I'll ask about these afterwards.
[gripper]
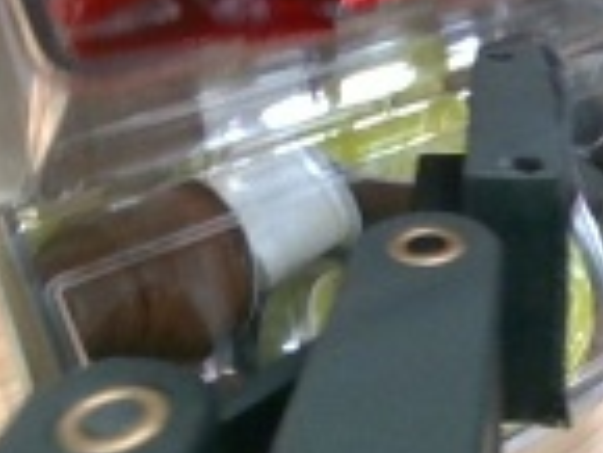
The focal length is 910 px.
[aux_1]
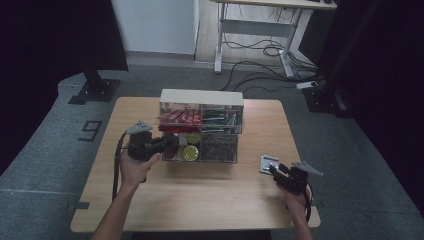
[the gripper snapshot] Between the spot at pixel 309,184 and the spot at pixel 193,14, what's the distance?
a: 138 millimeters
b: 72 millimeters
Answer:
a
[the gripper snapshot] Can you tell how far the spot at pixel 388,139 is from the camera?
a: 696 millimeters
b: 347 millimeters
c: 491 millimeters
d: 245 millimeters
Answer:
d
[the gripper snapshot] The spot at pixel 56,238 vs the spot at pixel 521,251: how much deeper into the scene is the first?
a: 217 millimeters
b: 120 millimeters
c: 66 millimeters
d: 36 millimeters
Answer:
b
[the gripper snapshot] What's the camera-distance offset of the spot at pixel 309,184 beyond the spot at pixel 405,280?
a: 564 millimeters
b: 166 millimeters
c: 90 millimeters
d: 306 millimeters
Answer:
b
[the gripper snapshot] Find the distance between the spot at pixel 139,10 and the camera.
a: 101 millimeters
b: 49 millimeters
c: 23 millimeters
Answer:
a
